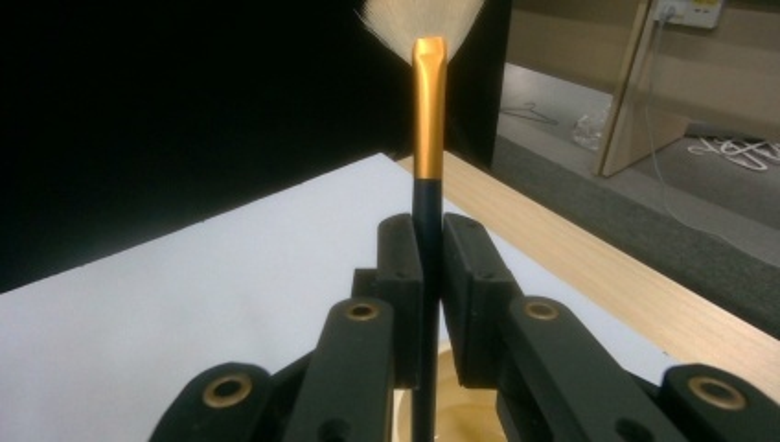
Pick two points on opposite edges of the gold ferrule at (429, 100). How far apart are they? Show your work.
Physical size: about 3.0 cm
Edges: (429, 37), (429, 177)
Size in pixels = 177 - 37 = 140 px
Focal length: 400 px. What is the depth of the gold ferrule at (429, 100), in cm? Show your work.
Depth = focal length * physical size / size in pixels = 400 * 3.0 / 140 = 8.6 cm
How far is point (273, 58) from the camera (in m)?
0.626
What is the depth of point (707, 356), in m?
0.311
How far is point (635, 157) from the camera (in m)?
1.738
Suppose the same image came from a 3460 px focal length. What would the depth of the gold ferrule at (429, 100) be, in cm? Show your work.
Depth = focal length * physical size / size in pixels = 3460 * 3.0 / 140 = 74.1 cm
